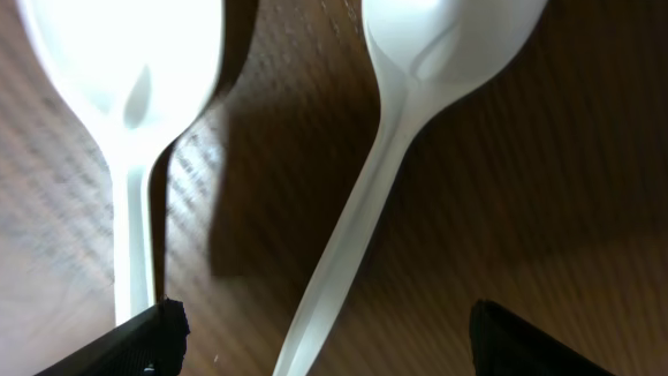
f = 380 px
In camera coordinates, the spot at pixel <142, 49> has a depth of 2.9 in.
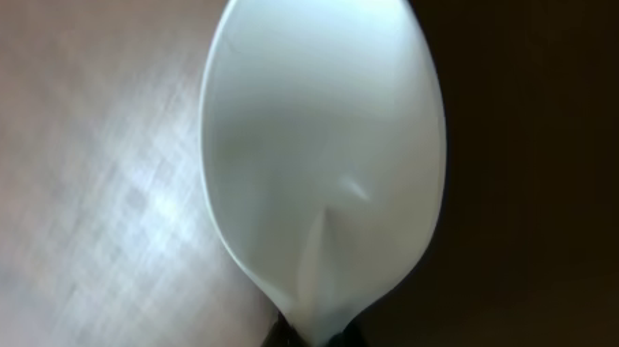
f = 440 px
In camera coordinates, the spot at pixel <342, 98> has a depth of 2.7 in.
